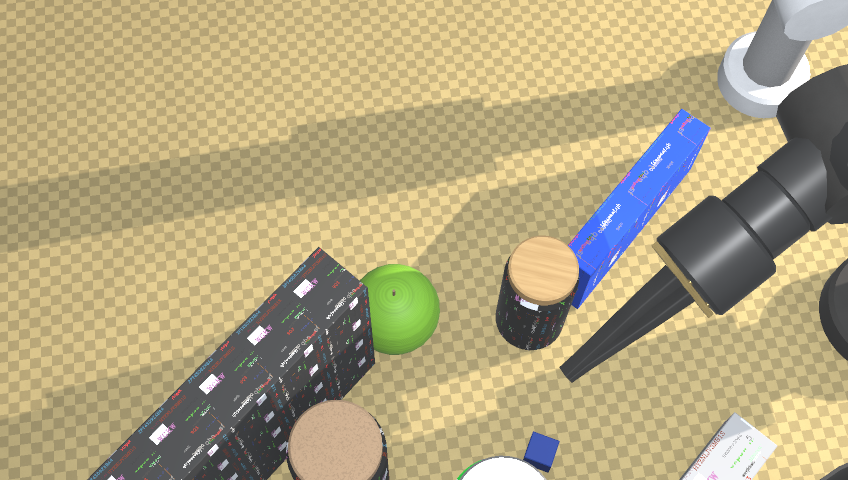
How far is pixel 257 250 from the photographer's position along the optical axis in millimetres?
1118

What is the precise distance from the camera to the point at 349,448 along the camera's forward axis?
89.4cm

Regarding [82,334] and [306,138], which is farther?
[306,138]

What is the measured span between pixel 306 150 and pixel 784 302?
19.62 inches

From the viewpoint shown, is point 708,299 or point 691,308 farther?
point 691,308

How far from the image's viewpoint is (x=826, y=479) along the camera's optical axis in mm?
919

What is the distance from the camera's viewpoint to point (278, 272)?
1109 millimetres

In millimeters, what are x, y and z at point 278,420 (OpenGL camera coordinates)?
(-119, -148, -931)

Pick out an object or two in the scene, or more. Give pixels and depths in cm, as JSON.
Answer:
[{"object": "cube", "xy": [541, 451], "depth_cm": 101.6}]

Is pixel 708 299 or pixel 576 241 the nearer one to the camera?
pixel 708 299

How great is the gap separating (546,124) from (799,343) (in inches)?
13.08

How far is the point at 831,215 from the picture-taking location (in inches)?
35.99

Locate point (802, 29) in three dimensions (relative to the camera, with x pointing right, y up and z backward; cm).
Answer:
(34.7, 19.3, -104.0)

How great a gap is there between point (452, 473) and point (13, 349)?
431mm

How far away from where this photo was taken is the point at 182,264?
1112 millimetres

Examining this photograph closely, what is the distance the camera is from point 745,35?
1.18 m

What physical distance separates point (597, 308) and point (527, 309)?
0.14 meters

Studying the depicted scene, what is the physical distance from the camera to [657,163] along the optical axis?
1.06m
